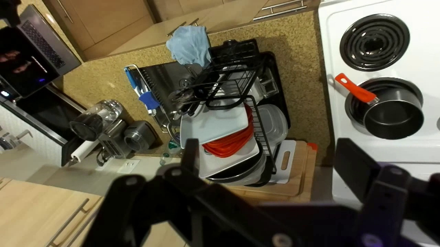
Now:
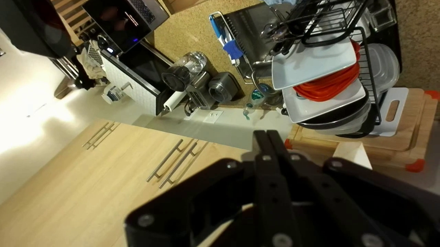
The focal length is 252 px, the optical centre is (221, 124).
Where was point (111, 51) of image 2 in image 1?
[6, 95]
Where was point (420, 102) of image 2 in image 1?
[304, 153]
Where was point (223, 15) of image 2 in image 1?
[139, 68]
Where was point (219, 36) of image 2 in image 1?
[135, 87]
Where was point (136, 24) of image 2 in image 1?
[42, 68]
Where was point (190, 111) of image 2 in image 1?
[103, 160]
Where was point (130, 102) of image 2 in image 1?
[29, 150]
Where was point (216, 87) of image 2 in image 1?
[132, 136]
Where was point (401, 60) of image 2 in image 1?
[289, 117]
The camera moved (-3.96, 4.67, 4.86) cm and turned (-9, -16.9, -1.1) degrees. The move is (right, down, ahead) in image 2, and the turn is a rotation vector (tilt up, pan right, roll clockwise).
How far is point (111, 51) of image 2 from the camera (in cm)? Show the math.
In image 1: (6, 95)
Lens distortion: small
With the camera's turn undone = (6, 95) rotated by (9, 16.9, 1.1) degrees = (108, 59)
Parallax in y = 59 - 51 = 8 px, too small to triangulate
Depth ≈ 170.4 cm
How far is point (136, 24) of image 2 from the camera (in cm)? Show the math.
In image 1: (42, 68)
Lens distortion: small
With the camera's turn undone = (42, 68) rotated by (9, 16.9, 1.1) degrees = (133, 33)
Parallax in y = 33 - 24 = 9 px, too small to triangulate
Depth ≈ 164.6 cm
